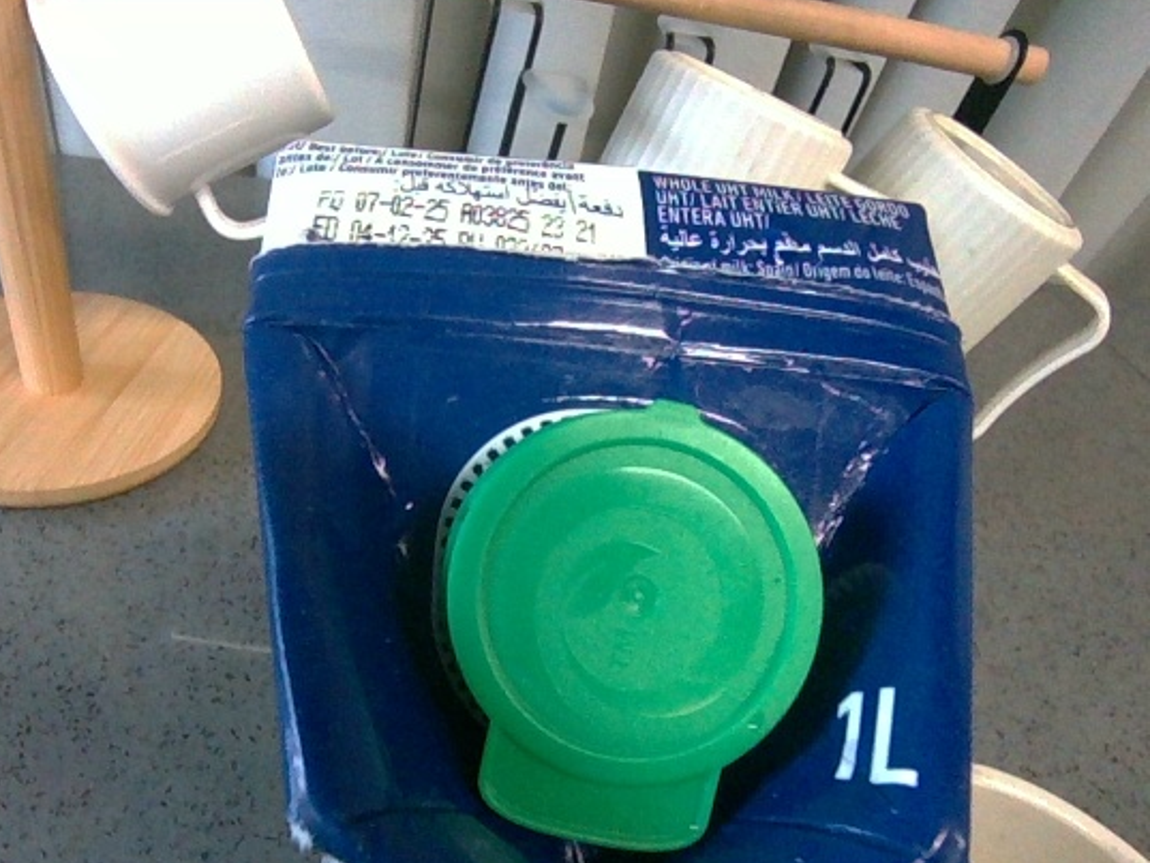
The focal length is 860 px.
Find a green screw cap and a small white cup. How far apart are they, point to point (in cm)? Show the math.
Green screw cap: pixel (626, 609), depth ≈ 6.7 cm
Small white cup: pixel (174, 65), depth ≈ 23.8 cm
Offset across the image ≈ 16.0 cm
Depth offset = 23.8 - 6.7 = 17.1 cm
Distance = sqrt(offset across the image^2 + depth offset^2) = sqrt(16.0^2 + 17.1^2) = 23.4 cm
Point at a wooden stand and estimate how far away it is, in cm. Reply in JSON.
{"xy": [13, 290], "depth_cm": 29.5}
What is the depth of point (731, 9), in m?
0.296
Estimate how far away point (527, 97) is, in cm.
48.3
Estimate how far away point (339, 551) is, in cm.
7.0
